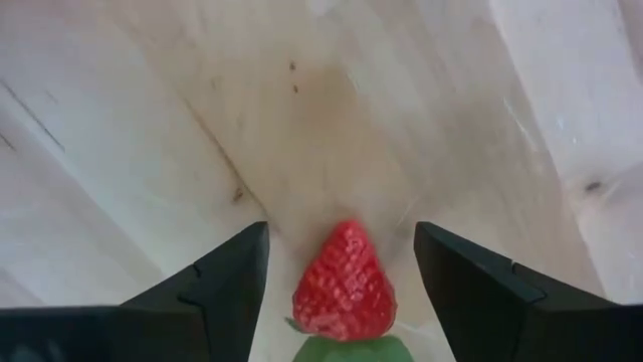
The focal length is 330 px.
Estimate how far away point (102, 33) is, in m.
0.091
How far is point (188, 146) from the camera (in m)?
0.102
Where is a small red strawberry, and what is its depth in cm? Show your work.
Position in the image: (343, 282)
Edge pixels: (292, 309), (382, 269)
Size in pixels = sqrt((382 - 292)^2 + (309 - 269)^2) = 98 px
Real size ≈ 3.1 cm
Depth = focal length * real size / size in pixels = 330 * 3.1 / 98 = 10.4 cm
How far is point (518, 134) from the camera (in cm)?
10.4
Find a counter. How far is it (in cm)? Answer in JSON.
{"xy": [151, 120], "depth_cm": 9.9}
